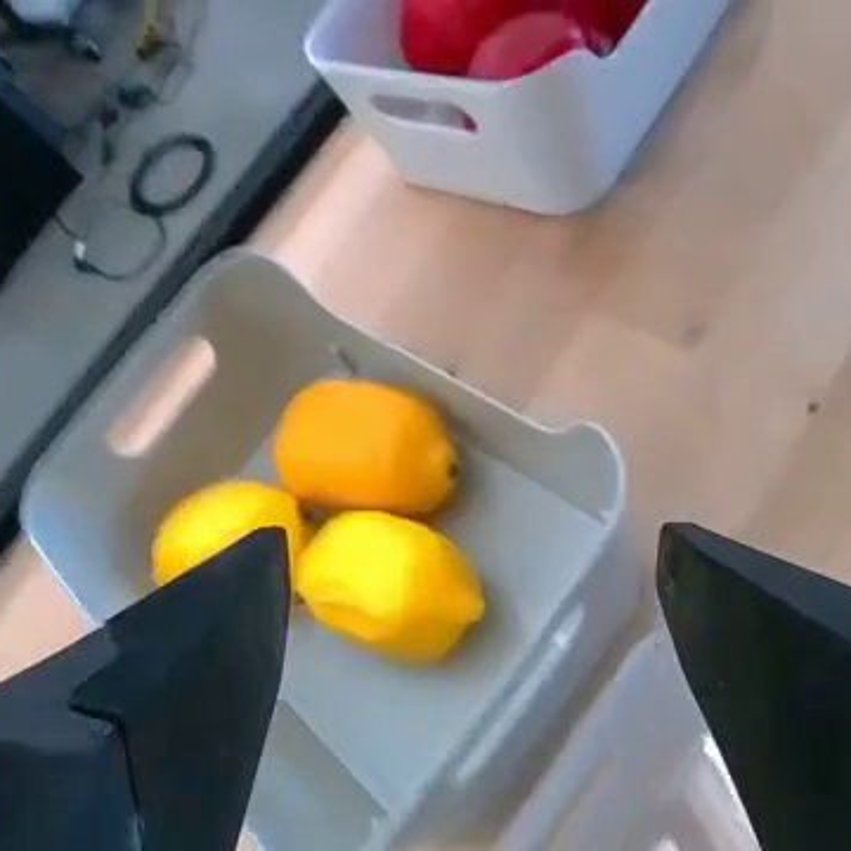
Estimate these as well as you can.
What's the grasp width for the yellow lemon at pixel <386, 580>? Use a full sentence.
Measured across, the yellow lemon at pixel <386, 580> comes to 4.4 centimeters.

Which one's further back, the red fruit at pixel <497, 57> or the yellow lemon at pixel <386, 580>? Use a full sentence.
Of the red fruit at pixel <497, 57> and the yellow lemon at pixel <386, 580>, the one sitting further away is the red fruit.

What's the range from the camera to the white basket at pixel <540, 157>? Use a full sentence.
Measured from the camera, the white basket at pixel <540, 157> is 31.2 centimeters away.

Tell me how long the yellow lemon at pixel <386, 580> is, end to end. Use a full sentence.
The object referred to as the yellow lemon at pixel <386, 580> is roughly 6.4 centimeters long.

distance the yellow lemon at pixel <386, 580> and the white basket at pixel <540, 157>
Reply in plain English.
Straight-line distance, the yellow lemon at pixel <386, 580> to the white basket at pixel <540, 157>: 18.2 centimeters.

